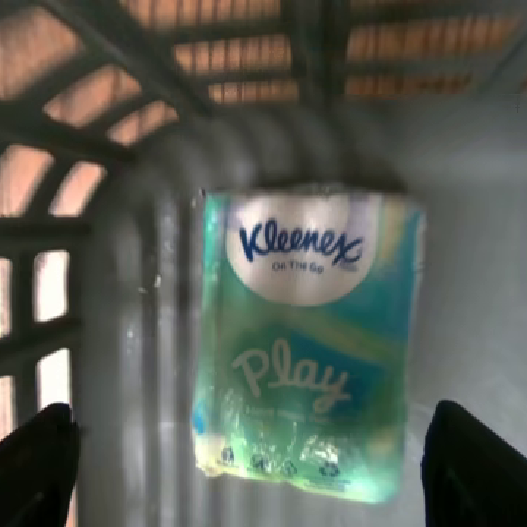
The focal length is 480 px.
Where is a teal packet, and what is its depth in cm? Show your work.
Pixel: (314, 262)
Edge pixels: (297, 485), (315, 194)
Span in pixels = sqrt((315 - 297)**2 + (485 - 194)**2) = 292 px
Physical span ~ 7.2 cm
Distance = focal length * physical span / span in pixels = 480 * 7.2 / 292 = 11.8 cm
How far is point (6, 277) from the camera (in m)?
0.11
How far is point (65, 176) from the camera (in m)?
0.12
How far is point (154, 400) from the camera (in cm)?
15.6
